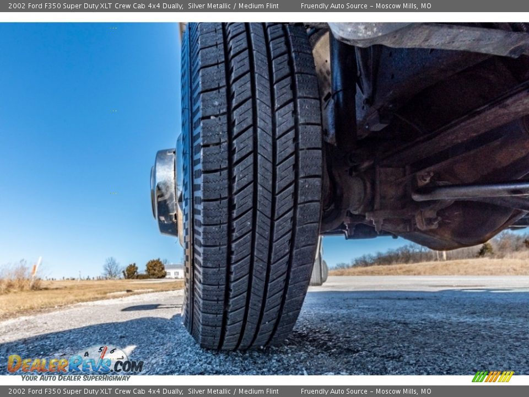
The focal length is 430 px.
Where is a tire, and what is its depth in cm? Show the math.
Position in the image: (248, 180)
Edges: (246, 347), (252, 23)
Apparent size = sqrt((252 - 246)^2 + (347 - 23)^2) = 324 px
Real size: about 66.0 cm
Distance from the camera = focal length * real size / apparent size = 430 * 66.0 / 324 = 87.6 cm
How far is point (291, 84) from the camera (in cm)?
88.5
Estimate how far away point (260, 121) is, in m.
0.859
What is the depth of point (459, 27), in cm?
66.3
